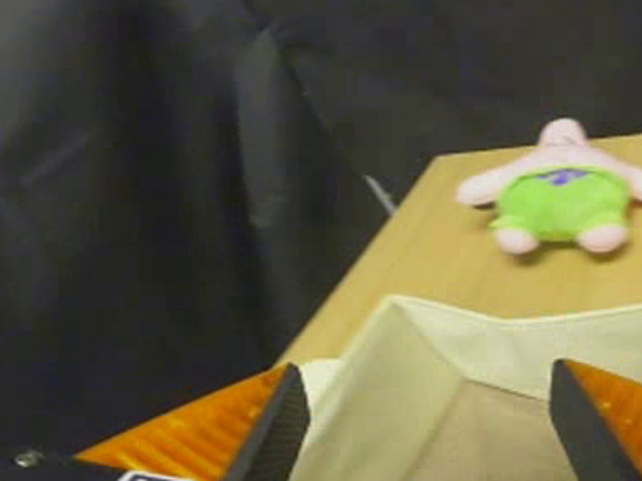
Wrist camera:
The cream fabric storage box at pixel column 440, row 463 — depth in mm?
389 mm from the camera.
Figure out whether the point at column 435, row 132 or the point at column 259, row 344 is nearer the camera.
The point at column 435, row 132 is closest.
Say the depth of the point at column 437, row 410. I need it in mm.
Close to 408 mm.
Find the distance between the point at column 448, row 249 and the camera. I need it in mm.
I'd say 612 mm.
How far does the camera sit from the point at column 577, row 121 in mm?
It's roughly 706 mm from the lens.
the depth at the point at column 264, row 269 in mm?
Roughly 1021 mm.
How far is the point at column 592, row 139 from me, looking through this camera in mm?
About 695 mm from the camera.
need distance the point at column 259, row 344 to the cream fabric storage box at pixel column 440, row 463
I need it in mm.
That's roughly 666 mm.
